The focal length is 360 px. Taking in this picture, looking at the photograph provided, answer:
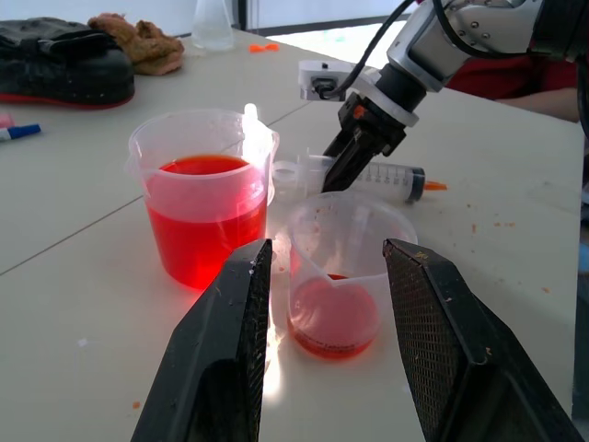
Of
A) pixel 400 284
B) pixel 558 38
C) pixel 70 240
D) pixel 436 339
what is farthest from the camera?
pixel 70 240

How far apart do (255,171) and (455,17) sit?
0.596ft

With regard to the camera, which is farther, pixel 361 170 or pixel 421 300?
pixel 361 170

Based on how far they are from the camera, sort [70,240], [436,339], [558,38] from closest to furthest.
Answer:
[436,339]
[558,38]
[70,240]

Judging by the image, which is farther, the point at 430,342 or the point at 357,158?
the point at 357,158

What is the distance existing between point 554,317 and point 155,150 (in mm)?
336

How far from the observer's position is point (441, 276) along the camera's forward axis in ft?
0.243

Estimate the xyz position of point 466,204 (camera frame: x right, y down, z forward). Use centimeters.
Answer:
(18.6, -1.7, 39.4)

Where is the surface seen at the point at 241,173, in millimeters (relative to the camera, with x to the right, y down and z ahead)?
(-33, -30, 229)

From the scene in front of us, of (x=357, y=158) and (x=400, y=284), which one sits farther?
(x=357, y=158)

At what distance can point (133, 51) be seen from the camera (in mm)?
576

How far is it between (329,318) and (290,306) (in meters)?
0.035

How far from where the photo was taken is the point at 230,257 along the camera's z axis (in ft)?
0.272

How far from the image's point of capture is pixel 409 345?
8.4 centimetres

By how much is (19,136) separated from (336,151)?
369 mm

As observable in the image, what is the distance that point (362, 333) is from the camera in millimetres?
240

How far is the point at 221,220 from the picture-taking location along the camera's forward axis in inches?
9.57

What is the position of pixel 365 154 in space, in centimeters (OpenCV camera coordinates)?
(6.4, -6.0, 32.9)

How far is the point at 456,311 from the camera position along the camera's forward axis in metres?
0.066

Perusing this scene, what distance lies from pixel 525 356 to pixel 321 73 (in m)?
0.294

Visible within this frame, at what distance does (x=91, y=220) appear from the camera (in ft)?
1.071

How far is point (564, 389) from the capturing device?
242mm

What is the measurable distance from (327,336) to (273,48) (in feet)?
2.333
